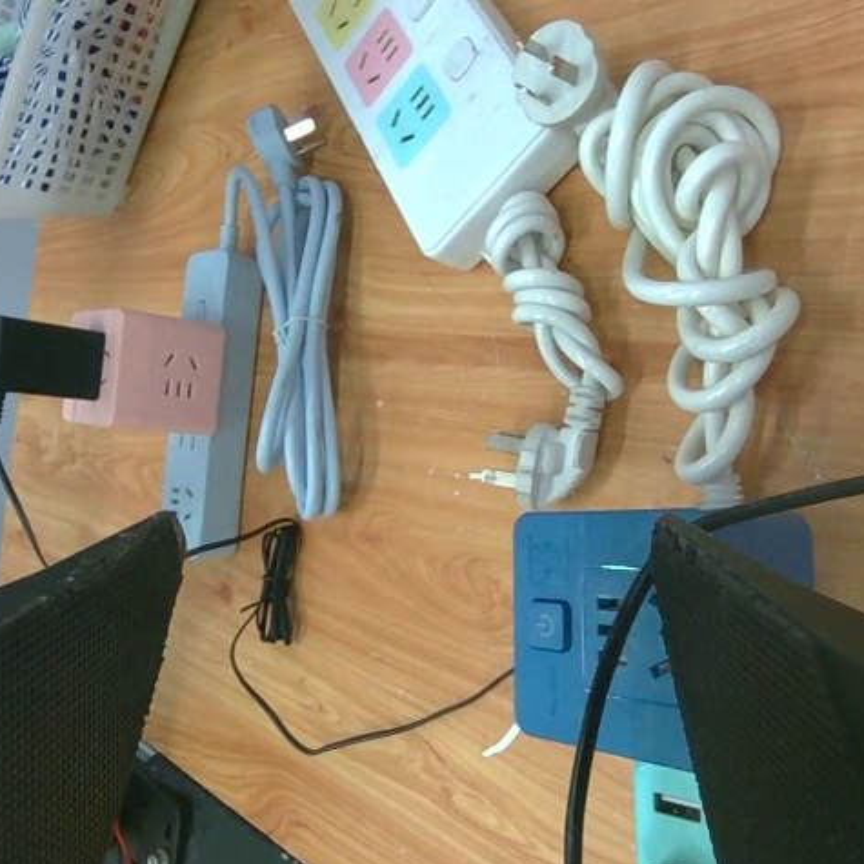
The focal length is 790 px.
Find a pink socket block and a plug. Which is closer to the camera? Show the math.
Pink socket block: at (160, 377), depth ≈ 39.6 cm
Plug: at (562, 82), depth ≈ 27.2 cm
Comparison: 27.2 < 39.6
Answer: plug
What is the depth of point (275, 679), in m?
0.42
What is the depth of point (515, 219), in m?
0.30
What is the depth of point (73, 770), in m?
0.11
